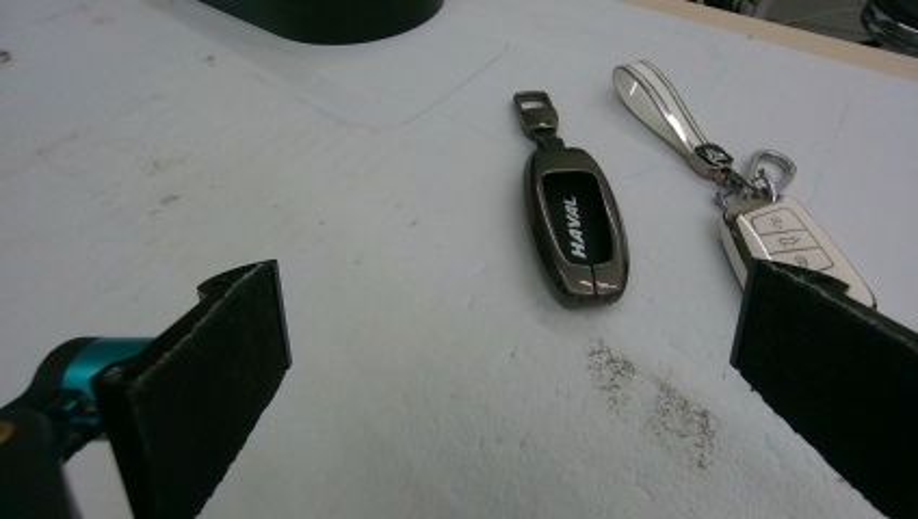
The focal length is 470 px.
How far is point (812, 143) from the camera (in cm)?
25.3
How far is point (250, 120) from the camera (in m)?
0.280
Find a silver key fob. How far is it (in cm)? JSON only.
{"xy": [769, 230], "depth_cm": 19.4}
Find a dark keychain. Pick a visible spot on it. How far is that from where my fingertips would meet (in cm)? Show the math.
Where the fingertips would meet: pixel (495, 286), depth ≈ 11.2 cm
Dark keychain: pixel (574, 219), depth ≈ 20.0 cm
Forward = object depth - fingertip depth = 20.0 - 11.2 = 8.8 cm
Right of the fingertips ≈ 4.1 cm
Down from the fingertips ≈ -2.3 cm
Straight-line distance = √(forward² + right² + down²) = √(8.8² + 4.1² + (-2.3)²) = 10.0 cm
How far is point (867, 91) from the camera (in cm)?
28.5
